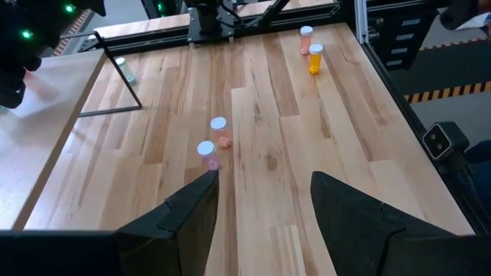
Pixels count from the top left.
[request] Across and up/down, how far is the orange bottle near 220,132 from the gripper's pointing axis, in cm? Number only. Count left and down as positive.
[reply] 5.6, 7.5
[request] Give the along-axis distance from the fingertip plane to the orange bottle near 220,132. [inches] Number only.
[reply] 11.9
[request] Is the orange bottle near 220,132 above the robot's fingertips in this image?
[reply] yes
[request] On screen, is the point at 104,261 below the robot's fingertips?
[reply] yes
